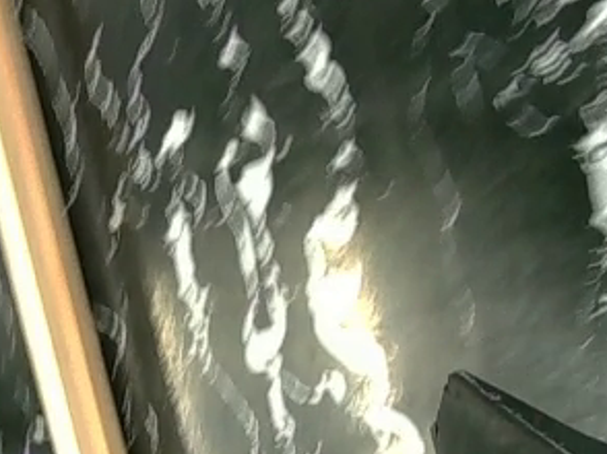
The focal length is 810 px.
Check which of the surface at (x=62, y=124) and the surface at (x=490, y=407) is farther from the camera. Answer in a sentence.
Comparing the surface at (x=490, y=407) and the surface at (x=62, y=124), the more distant object is the surface at (x=62, y=124).
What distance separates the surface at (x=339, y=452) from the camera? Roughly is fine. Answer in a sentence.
The camera depth at the surface at (x=339, y=452) is 37 centimeters.
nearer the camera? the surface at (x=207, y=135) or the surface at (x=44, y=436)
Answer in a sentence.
Comparing the surface at (x=207, y=135) and the surface at (x=44, y=436), the smaller distance from the camera belongs to the surface at (x=207, y=135).
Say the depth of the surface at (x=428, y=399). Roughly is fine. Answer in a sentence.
The surface at (x=428, y=399) lies at roughly 35 centimeters from the camera.
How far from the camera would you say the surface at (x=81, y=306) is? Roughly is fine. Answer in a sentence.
The depth of the surface at (x=81, y=306) is 41 centimeters.
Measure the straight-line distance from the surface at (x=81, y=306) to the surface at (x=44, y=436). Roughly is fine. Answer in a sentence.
The distance of the surface at (x=81, y=306) from the surface at (x=44, y=436) is about 9 centimeters.
